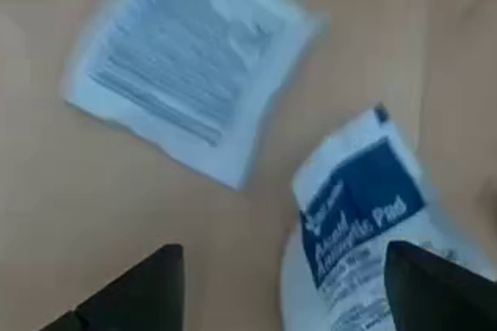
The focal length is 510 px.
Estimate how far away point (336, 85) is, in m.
0.122
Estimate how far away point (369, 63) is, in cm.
12.3
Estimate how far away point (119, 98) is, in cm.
11.7
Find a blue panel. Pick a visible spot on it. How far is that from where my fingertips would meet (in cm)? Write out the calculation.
Where the fingertips would meet: at (282, 260), depth ≈ 11.0 cm
Blue panel: at (369, 192), depth ≈ 11.6 cm
Forward = object depth - fingertip depth = 11.6 - 11.0 = 0.6 cm
Right of the fingertips ≈ 2.1 cm
Down from the fingertips ≈ -1.4 cm
Distance = sqrt(forward^2 + right^2 + down^2) = sqrt(0.6^2 + 2.1^2 + (-1.4)^2) = 2.6 cm
